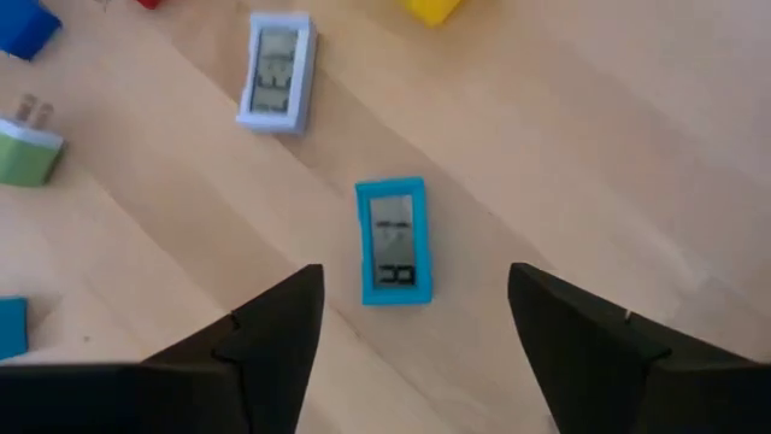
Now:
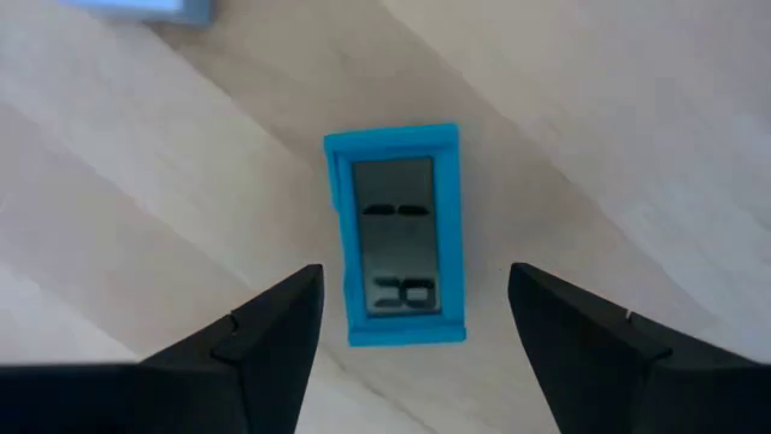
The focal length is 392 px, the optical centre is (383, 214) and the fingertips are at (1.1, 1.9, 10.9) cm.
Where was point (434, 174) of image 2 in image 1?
[411, 204]
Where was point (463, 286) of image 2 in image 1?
[429, 270]
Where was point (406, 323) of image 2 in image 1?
[396, 291]
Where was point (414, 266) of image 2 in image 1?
[402, 258]
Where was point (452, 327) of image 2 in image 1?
[423, 294]
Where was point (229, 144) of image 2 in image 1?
[307, 193]
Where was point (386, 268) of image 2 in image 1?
[386, 259]
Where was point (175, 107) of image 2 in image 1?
[281, 176]
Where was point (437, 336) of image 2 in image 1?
[414, 299]
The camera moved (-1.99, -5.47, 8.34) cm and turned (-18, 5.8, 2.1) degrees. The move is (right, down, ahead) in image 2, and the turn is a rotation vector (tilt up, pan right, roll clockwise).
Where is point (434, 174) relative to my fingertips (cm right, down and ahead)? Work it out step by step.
Match in image 1: (411, 204)
Lens distortion: small
Without the rotation = (411, 204) rotated by (18, -5.8, -2.1) degrees = (369, 75)
Parallax in y = 75 − 174 = -99 px
Pixels from centre = 75 − 214 = -139 px
Depth = (focal length × move down − pixels from centre × move ahead) / parallax = (392 × (-5.47) − (-139) × 8.34) / (-99) = (-2144.24 − (-1159.26)) / (-99) = -984.98 / (-99) = 9.9 cm
Right of the camera = (x − centre x) × depth / focal length = (434 − 383) × 9.9 / 392 = 1.3 cm
Down from the camera = (y − centre y) × depth / focal length = (174 − 214) × 9.9 / 392 = -1.0 cm
From the fingertips = (right, down, depth) − fingertips = (1.3, -1.0, 9.9) − (1.1, 1.9, 10.9) = (0.2, -2.9, -1.0) cm
Between the fingers? no
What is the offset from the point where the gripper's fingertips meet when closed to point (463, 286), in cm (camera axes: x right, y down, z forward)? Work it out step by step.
Match in image 1: (429, 270)
Lens distortion: small
Without the rotation = (429, 270) rotated by (18, -5.8, -2.1) degrees = (389, 145)
Parallax in y = 145 − 286 = -141 px
Pixels from centre = 145 − 214 = -69 px
Depth = (focal length × move down − pixels from centre × move ahead) / parallax = (392 × (-5.47) − (-69) × 8.34) / (-141) = (-2144.24 − (-575.46)) / (-141) = -1568.78 / (-141) = 11.1 cm
Right of the camera = (x − centre x) × depth / focal length = (463 − 383) × 11.1 / 392 = 2.3 cm
Down from the camera = (y − centre y) × depth / focal length = (286 − 214) × 11.1 / 392 = 2.0 cm
From the fingertips = (right, down, depth) − fingertips = (2.3, 2.0, 11.1) − (1.1, 1.9, 10.9) = (1.2, 0.1, 0.2) cm
Between the fingers? yes
